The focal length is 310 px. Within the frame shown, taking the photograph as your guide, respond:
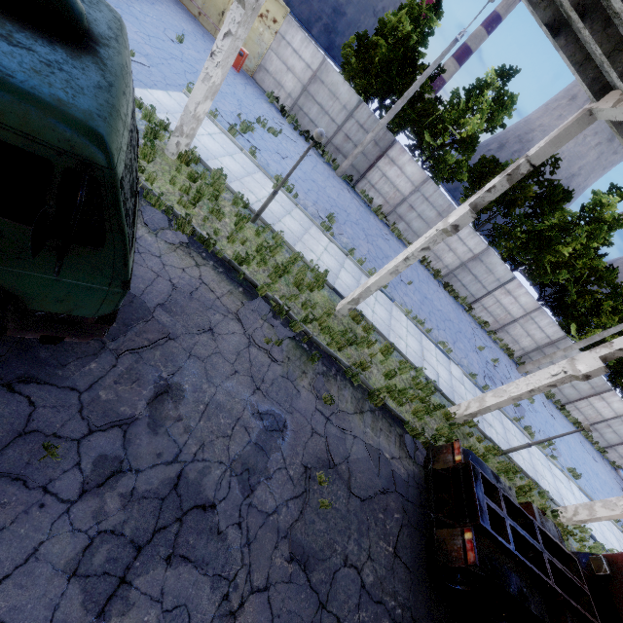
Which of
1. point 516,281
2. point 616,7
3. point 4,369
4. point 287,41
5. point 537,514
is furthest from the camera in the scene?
point 516,281

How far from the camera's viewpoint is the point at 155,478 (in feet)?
14.8

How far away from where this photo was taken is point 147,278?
6297mm

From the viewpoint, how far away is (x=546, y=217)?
75.1 ft

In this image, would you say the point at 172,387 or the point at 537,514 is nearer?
the point at 172,387

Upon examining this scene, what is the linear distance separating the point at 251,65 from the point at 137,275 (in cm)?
1912

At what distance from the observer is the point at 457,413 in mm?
11484

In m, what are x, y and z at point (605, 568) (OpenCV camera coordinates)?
(8.11, 7.09, 8.58)

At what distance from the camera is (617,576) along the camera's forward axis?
849 cm

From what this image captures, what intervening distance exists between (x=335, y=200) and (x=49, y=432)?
15678 mm

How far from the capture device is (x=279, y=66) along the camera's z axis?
18.6 metres

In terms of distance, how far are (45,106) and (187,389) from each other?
448 centimetres

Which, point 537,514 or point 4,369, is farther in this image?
point 537,514

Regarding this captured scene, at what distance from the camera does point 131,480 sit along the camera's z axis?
4324 millimetres

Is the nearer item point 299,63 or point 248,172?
point 248,172

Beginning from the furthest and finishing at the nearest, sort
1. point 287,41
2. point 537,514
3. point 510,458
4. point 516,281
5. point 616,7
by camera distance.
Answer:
point 516,281, point 287,41, point 510,458, point 537,514, point 616,7

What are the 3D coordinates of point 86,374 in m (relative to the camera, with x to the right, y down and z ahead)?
(-3.37, 0.94, 4.66)

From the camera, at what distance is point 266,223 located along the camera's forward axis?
1047 centimetres

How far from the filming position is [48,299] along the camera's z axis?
10.9 ft

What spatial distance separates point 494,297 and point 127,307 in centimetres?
2345

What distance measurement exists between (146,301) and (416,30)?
28018 mm

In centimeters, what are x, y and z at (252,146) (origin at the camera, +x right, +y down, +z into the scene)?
(-239, -669, 1262)

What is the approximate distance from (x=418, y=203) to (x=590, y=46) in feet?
48.8
